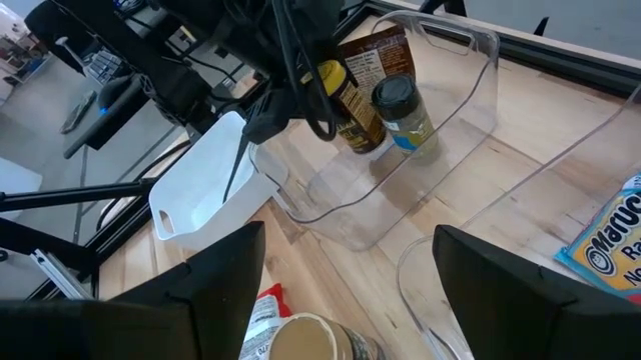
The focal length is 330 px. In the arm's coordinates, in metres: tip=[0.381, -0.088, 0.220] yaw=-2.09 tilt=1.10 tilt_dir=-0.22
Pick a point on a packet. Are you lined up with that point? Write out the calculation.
Packet: at (373, 61)
Going straight down, the gripper lands at: (473, 352)
Error right in the image ≈ -0.013 m
Error up in the image ≈ 0.283 m
Image right, in the arm's axes = (cos(yaw), sin(yaw)) = (cos(-2.09), sin(-2.09)) = (-0.496, -0.868)
Image up, in the arm's axes = (-sin(yaw), cos(yaw)) = (0.868, -0.496)
Move = error right · image right + error up · image up = -0.013 · (-0.496, -0.868) + 0.283 · (0.868, -0.496) = (0.252, -0.129) m
Goal = tip + move = (0.381, -0.088) + (0.252, -0.129) = (0.633, -0.217) m
Length of the move = √(0.252² + (-0.129)²) = 0.283 m
Lined up (within 0.02 m)? 0.283 ≥ 0.02, so no
